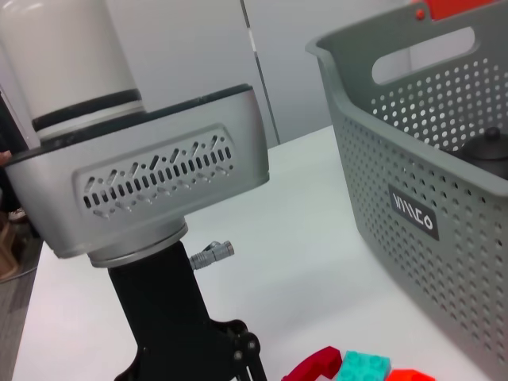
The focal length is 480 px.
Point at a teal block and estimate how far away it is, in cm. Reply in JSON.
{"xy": [360, 367], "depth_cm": 33.5}
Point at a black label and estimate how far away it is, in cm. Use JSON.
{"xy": [413, 210], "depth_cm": 31.0}
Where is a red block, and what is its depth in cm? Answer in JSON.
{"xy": [325, 363], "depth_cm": 34.2}
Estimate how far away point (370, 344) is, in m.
0.361
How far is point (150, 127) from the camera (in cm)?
21.1
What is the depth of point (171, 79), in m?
0.761
